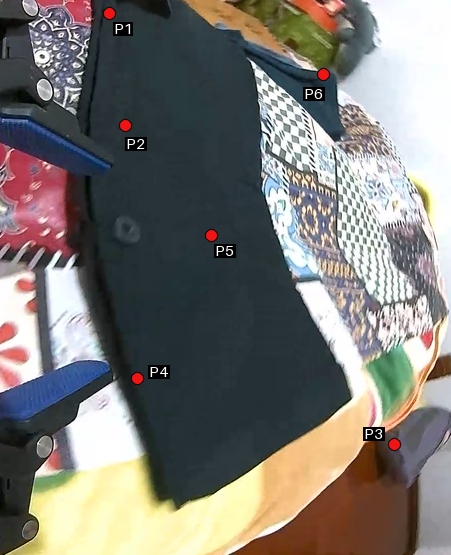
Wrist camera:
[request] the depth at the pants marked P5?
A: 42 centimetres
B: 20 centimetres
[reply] B: 20 centimetres
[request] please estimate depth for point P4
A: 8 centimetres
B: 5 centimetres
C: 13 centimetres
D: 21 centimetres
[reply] C: 13 centimetres
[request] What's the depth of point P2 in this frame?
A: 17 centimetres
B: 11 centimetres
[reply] A: 17 centimetres
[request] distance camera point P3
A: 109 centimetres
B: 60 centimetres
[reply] A: 109 centimetres
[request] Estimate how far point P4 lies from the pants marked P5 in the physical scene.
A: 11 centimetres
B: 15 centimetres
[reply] A: 11 centimetres
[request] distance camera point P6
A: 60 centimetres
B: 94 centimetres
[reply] A: 60 centimetres
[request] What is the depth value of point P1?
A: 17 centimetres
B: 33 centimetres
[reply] A: 17 centimetres
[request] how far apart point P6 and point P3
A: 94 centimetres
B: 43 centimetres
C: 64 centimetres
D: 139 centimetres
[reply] D: 139 centimetres
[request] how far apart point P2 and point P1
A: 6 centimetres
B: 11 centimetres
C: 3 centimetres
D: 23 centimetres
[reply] B: 11 centimetres
